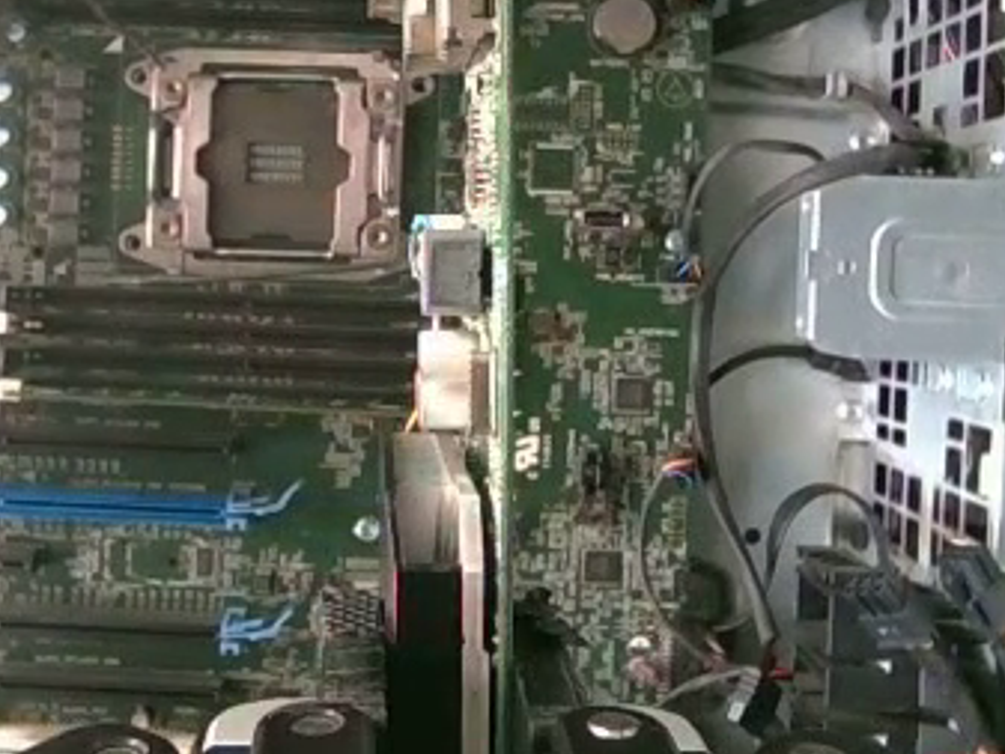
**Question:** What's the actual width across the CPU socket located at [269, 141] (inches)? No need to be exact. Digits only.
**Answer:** 3

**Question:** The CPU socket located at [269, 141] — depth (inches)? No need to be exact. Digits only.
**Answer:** 15

